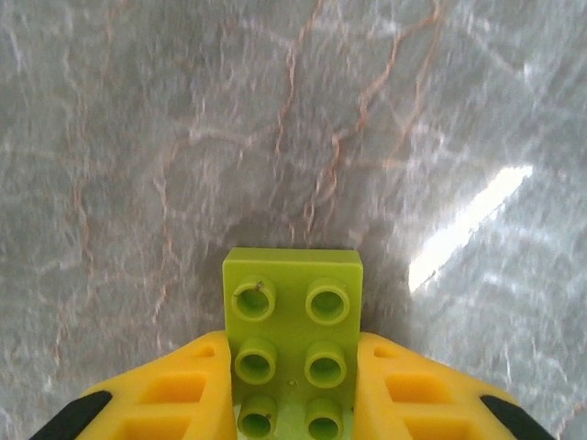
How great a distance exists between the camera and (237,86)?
0.268 feet

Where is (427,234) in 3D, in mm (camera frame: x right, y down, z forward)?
(34, 3, 87)

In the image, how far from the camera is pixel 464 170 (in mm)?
83

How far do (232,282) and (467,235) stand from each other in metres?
0.057

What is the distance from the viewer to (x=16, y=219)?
9.2cm

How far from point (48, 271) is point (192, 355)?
0.160 feet

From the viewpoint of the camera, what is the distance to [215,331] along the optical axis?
3.58 inches

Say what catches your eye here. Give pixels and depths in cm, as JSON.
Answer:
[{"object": "lime brick", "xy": [292, 313], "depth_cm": 8.2}]

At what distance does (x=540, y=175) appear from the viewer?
83mm

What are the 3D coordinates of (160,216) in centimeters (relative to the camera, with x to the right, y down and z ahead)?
(-3.2, -0.1, 9.0)

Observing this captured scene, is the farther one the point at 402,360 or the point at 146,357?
the point at 146,357

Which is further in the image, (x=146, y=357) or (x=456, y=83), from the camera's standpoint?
(x=146, y=357)

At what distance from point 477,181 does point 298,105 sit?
45 mm

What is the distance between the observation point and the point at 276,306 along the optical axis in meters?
0.082

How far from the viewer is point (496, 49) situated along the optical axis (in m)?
0.077

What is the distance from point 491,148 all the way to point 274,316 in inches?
2.47

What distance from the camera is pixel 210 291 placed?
94 mm
